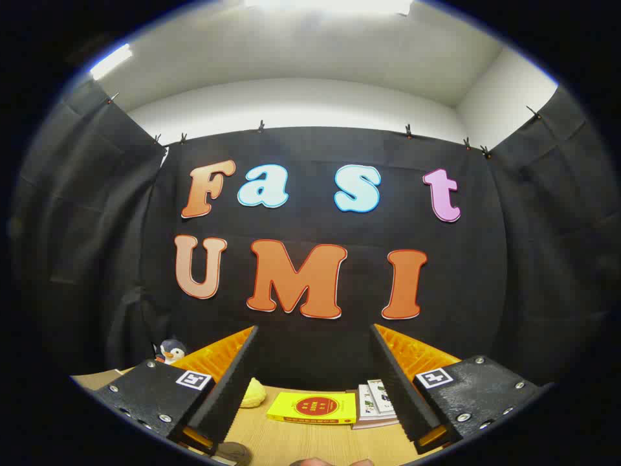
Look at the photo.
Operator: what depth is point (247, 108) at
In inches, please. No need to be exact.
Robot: 56 in.
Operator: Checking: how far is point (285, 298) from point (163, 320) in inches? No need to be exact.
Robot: 30 in.
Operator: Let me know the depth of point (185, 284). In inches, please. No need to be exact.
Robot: 35 in.
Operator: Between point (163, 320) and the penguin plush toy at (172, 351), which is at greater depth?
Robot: Point (163, 320).
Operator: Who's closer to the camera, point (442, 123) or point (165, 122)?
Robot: Point (442, 123).
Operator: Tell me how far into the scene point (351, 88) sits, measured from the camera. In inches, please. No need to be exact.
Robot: 56 in.
